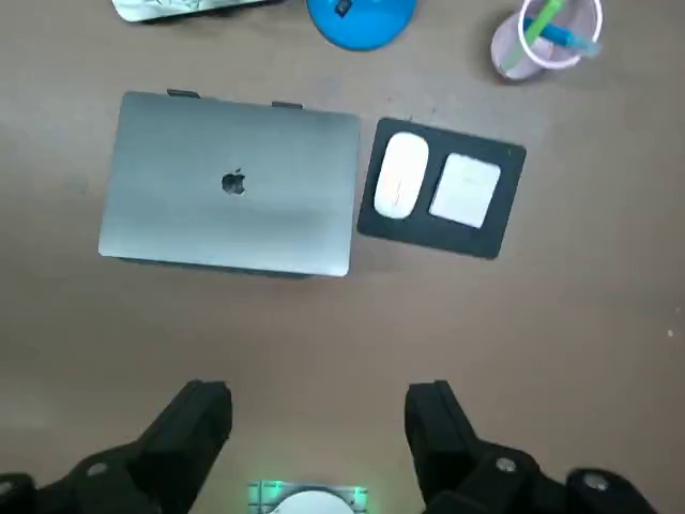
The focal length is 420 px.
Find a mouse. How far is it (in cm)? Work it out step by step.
Location: (405, 160)
Edges: (390, 218), (411, 134)
Size in pixels = √((411 − 390)² + (218 − 134)²) = 87 px
Actual size ≈ 11.4 cm
Distance = focal length × actual size / size in pixels = 420 × 11.4 / 87 = 55.0 cm
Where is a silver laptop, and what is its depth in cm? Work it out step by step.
Location: (243, 186)
Edges: (111, 173), (354, 196)
Size in pixels = √((354 − 111)² + (196 − 173)²) = 244 px
Actual size ≈ 30.3 cm
Distance = focal length × actual size / size in pixels = 420 × 30.3 / 244 = 52.2 cm
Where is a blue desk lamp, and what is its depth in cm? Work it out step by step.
Location: (353, 24)
Edges: (315, 25), (406, 25)
Size in pixels = 406 − 315 = 91 px
Actual size ≈ 11.5 cm
Distance = focal length × actual size / size in pixels = 420 × 11.5 / 91 = 53.1 cm
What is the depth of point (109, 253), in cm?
50.0
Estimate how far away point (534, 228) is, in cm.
58.9
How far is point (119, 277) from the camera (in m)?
0.61
